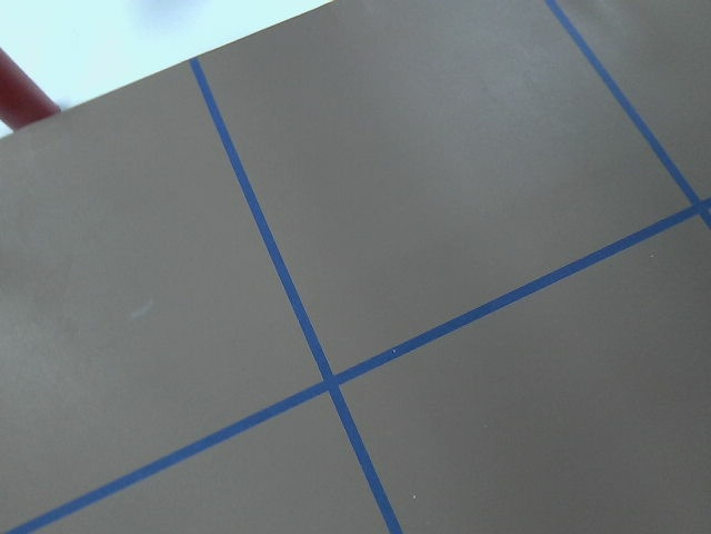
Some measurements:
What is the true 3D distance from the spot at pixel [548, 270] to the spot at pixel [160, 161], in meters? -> roughly 0.413 meters
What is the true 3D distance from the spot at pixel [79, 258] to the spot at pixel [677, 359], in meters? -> roughly 0.580 meters
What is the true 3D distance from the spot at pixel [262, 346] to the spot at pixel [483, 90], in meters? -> roughly 0.355 meters
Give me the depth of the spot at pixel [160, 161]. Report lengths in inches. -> roughly 21.7 inches
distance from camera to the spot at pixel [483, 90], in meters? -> roughly 0.557 meters
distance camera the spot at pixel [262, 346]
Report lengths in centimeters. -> roughly 48.8 centimeters
